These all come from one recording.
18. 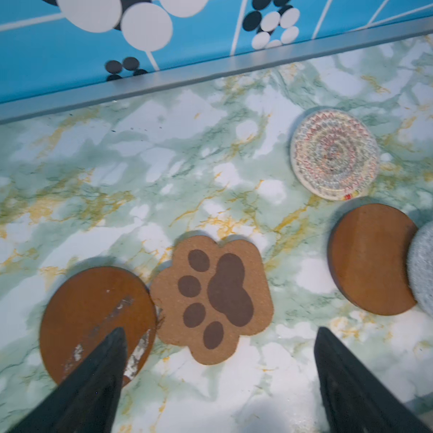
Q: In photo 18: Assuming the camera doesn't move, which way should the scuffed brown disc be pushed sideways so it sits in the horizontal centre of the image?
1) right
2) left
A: 2
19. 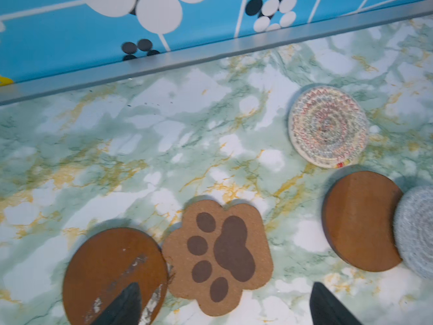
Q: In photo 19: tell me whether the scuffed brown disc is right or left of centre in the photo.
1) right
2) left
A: 1
